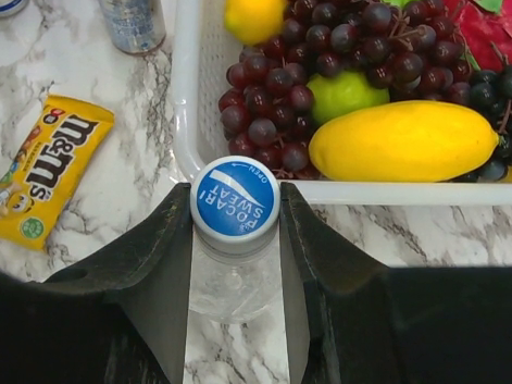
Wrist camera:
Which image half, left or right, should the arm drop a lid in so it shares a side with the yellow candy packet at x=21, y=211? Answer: left
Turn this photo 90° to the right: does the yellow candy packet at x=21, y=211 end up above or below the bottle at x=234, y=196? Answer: above
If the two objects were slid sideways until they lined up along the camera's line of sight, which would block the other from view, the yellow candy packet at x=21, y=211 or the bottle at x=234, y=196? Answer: the bottle
